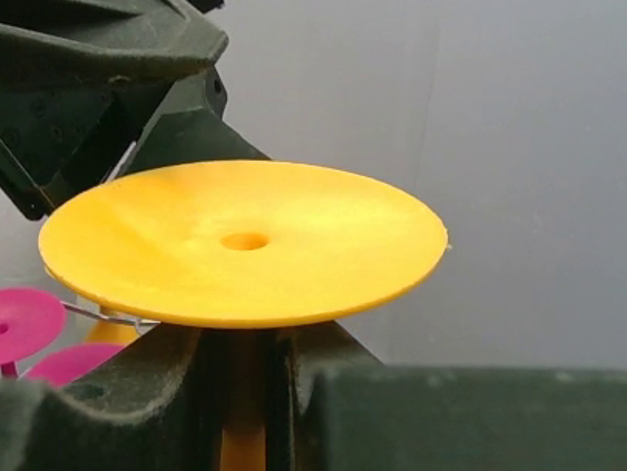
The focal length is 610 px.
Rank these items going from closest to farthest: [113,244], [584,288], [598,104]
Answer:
[113,244] → [598,104] → [584,288]

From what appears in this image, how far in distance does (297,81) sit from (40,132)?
742 mm

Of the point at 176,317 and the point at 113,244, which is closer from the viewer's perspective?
the point at 176,317

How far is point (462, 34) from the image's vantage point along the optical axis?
0.721 m

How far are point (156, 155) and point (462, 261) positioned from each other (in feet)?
2.119

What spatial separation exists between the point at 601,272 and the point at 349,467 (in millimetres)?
716

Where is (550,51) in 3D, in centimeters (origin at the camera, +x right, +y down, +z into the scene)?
(25.8, -20.0, 66.2)

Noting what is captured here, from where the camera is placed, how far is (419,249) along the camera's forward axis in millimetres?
105

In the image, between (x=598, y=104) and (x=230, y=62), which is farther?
(x=230, y=62)

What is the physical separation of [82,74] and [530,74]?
633 mm

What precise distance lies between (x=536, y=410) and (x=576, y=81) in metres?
0.696

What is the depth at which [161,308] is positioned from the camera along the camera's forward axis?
8.5cm

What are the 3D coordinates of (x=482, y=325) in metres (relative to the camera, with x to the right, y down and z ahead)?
(0.215, 0.113, 0.791)

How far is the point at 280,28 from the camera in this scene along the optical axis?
0.890 meters

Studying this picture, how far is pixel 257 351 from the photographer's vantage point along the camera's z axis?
103mm

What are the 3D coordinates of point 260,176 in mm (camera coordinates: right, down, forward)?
(-12, -14, 141)

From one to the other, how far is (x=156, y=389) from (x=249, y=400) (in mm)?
35

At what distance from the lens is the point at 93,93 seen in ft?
0.660

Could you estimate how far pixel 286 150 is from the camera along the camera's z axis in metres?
0.947

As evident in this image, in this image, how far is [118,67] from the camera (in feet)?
0.456

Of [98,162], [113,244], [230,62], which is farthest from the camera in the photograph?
[230,62]

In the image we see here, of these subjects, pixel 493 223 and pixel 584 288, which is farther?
pixel 493 223

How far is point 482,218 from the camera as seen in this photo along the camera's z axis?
0.761 m
